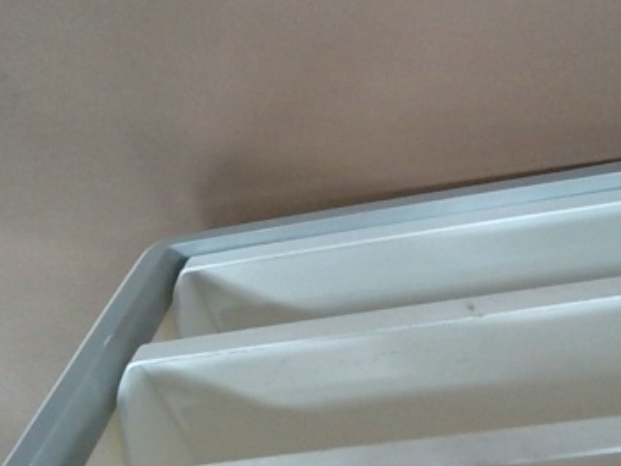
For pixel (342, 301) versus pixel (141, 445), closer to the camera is pixel (141, 445).
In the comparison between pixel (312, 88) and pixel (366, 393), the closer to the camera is pixel (366, 393).
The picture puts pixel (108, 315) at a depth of 29 cm.
